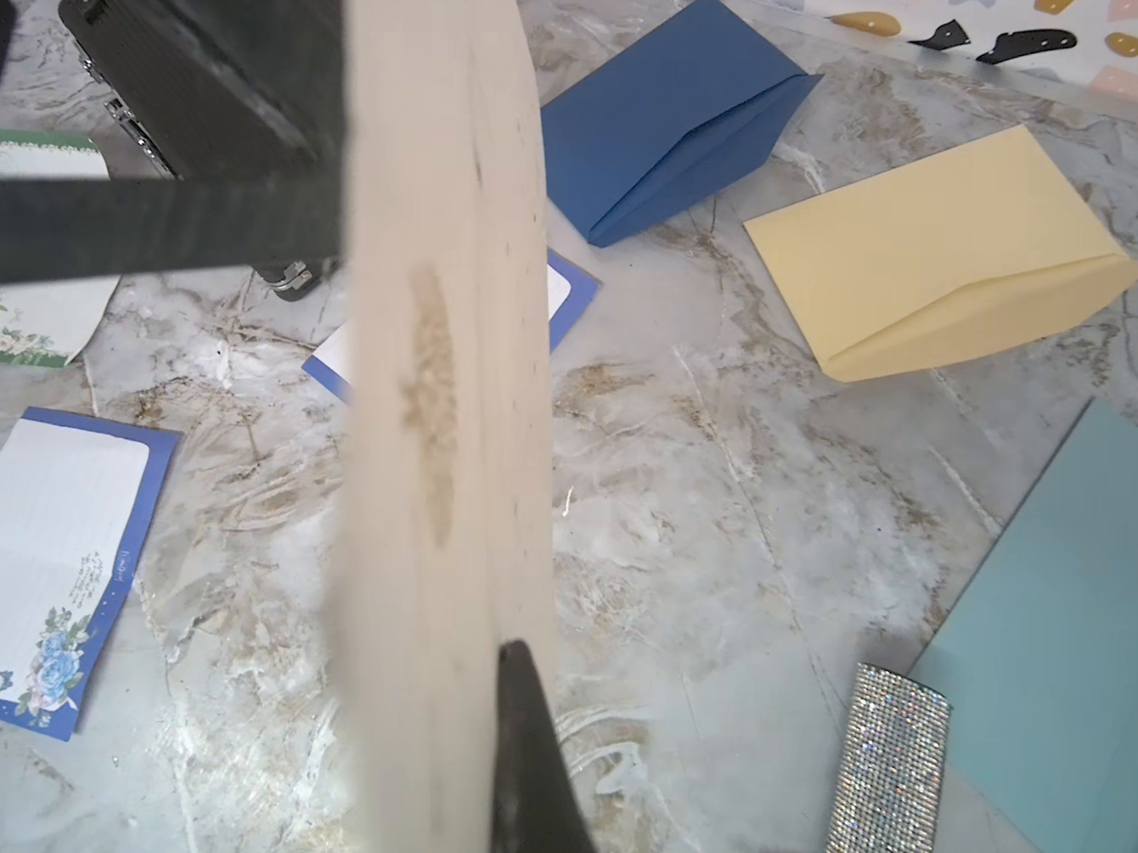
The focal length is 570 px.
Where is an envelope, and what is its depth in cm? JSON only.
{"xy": [955, 257], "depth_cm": 38.2}
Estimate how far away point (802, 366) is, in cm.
36.8
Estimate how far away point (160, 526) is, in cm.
36.5
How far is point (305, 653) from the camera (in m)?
0.334
